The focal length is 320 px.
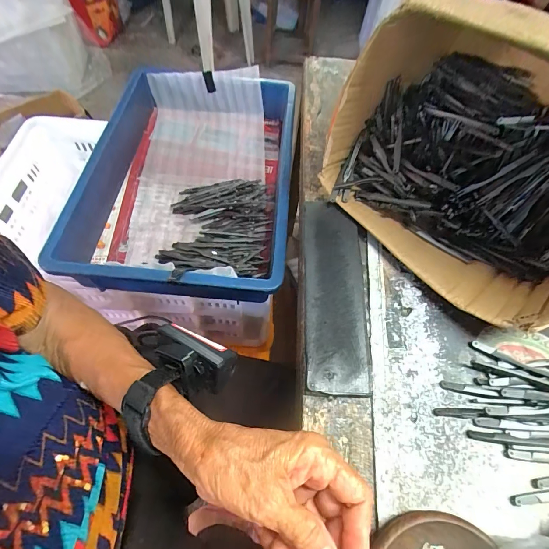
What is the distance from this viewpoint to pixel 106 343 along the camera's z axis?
0.27 metres

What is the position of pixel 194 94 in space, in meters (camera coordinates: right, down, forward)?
(-0.142, -0.319, 0.577)

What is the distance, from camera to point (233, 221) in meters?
0.49

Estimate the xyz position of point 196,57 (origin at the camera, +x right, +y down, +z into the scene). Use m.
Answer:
(-0.333, -0.926, 1.385)

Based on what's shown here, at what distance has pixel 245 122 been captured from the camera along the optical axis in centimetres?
60.0

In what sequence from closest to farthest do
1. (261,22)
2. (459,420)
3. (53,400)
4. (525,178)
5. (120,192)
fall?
(53,400), (459,420), (525,178), (120,192), (261,22)

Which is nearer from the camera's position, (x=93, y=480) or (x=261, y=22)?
(x=93, y=480)

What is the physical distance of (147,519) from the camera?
334 mm

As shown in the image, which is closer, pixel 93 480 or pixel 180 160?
pixel 93 480

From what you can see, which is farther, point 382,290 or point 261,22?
point 261,22

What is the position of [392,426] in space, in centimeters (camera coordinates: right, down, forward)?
(9.9, 12.8, 27.4)

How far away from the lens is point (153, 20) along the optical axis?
1.57 meters

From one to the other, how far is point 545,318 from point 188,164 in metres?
0.52

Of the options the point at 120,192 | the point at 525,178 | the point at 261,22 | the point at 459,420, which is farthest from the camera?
the point at 261,22

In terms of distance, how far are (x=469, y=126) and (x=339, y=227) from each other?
0.17 meters

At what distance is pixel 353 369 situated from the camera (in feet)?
0.94

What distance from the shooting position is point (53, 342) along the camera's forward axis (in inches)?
10.46

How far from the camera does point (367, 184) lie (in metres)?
0.37

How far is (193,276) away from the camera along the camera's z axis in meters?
0.37

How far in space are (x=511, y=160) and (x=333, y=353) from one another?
26.6 cm

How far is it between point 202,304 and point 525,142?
0.46 metres

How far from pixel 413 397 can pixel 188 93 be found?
23.02 inches

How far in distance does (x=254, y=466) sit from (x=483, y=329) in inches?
10.48
